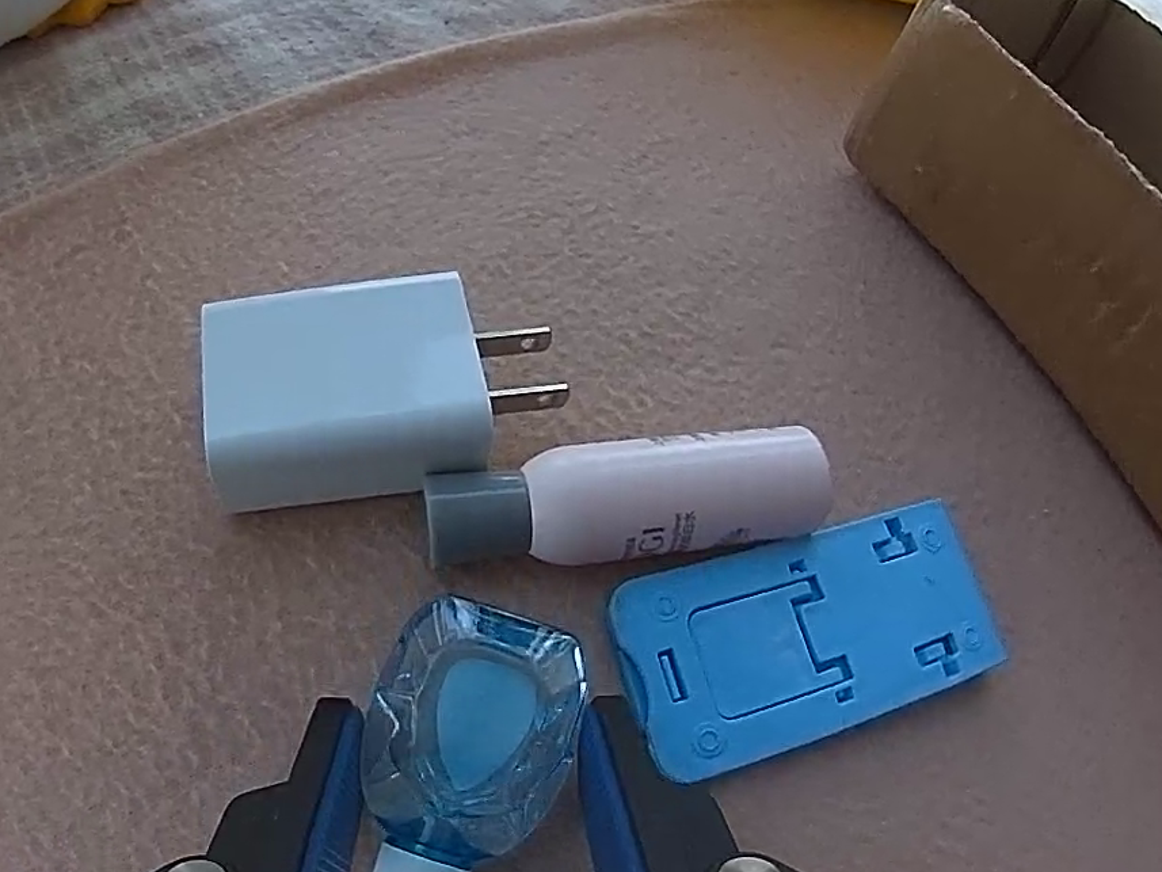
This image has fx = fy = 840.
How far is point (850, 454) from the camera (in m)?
0.162
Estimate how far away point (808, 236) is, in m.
0.191
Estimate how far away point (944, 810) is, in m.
0.130
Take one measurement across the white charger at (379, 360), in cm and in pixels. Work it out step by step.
Real size ≈ 3.7 cm
Edge pixels: (370, 280), (395, 493)
Apparent size = sqrt((395 - 370)^2 + (493 - 280)^2) = 214 px
